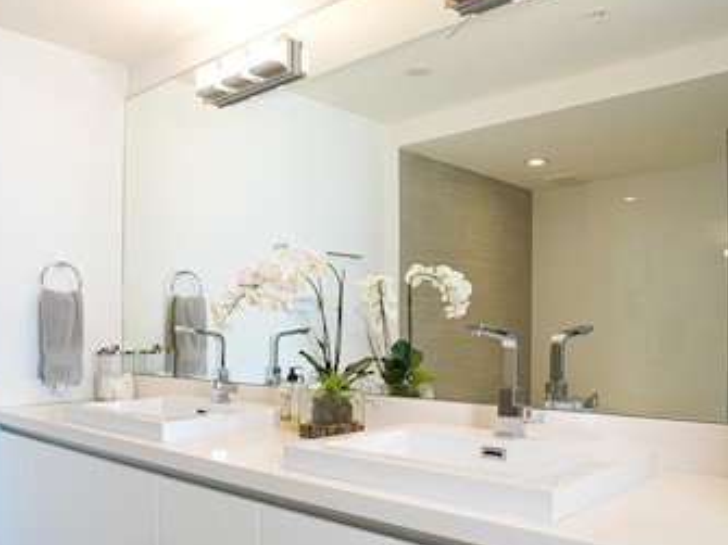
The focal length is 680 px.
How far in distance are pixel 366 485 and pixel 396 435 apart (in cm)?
40

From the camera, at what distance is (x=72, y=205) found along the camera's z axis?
2.72 metres

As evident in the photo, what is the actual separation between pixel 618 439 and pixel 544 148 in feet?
2.29

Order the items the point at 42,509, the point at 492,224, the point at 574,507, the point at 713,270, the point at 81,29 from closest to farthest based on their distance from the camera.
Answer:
the point at 574,507, the point at 713,270, the point at 492,224, the point at 42,509, the point at 81,29

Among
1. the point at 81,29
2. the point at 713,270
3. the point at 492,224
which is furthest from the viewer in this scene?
the point at 81,29

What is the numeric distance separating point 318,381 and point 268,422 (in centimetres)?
33

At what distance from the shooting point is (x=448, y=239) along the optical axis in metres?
1.82

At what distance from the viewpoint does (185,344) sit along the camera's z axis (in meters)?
2.66

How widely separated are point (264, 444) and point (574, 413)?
781 mm

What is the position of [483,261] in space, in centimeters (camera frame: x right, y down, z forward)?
(30, -2, 173)

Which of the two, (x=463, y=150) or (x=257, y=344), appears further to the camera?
(x=257, y=344)

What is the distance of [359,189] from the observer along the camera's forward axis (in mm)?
2094

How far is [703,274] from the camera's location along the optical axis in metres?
1.38

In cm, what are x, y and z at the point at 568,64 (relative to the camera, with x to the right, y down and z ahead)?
(48, -48, 165)

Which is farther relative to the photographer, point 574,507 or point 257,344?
point 257,344

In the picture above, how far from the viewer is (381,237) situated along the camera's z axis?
2006 mm

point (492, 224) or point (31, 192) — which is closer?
point (492, 224)

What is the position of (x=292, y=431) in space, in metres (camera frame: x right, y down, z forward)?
(-0.21, 0.47, 1.97)

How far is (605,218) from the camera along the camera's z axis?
152 centimetres

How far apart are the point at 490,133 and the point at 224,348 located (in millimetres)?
1213

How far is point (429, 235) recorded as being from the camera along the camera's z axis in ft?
6.16

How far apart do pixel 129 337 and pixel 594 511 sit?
2.22 meters

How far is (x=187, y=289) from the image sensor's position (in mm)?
2636
